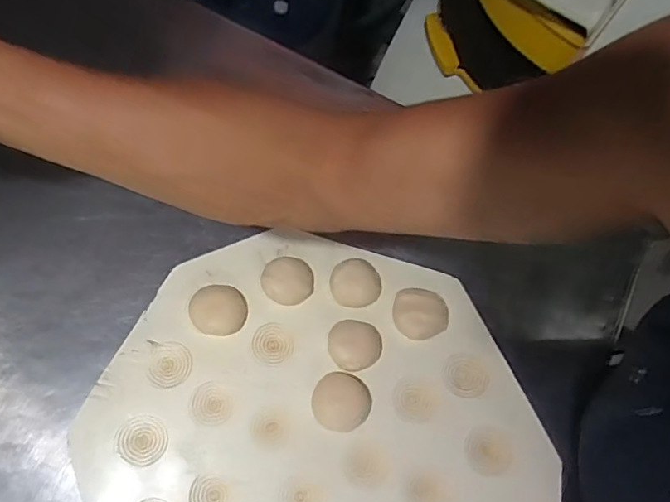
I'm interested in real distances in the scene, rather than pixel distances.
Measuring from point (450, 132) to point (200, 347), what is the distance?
31.0 cm

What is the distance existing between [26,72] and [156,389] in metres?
0.277

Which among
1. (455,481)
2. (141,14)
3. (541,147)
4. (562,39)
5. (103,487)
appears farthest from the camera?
(141,14)

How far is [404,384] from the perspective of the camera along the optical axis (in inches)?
18.44

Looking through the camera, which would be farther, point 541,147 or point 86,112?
point 86,112

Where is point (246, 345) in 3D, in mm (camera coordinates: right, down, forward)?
(-85, 90, 459)

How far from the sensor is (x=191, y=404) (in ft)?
1.415

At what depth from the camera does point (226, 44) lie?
639mm

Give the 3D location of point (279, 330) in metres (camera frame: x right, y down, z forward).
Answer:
(-0.054, 0.077, 0.466)

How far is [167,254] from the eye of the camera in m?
0.485

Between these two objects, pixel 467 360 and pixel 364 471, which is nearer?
pixel 364 471

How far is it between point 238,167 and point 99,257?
10.03 inches

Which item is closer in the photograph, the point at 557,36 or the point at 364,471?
the point at 364,471

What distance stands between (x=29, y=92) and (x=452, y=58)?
54.8cm

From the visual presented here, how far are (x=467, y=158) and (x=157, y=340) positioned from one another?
1.095ft

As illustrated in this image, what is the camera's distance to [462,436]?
0.460 m

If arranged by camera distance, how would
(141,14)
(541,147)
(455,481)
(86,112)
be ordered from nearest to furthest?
(541,147)
(86,112)
(455,481)
(141,14)

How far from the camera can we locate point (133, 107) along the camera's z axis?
293 millimetres

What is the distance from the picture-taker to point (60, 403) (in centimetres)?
41.8

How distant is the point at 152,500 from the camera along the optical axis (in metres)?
0.398

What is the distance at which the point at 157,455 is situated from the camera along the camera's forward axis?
0.413m

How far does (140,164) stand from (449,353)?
337 millimetres

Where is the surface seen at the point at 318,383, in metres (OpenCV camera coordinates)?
(-0.016, 0.124, 0.449)
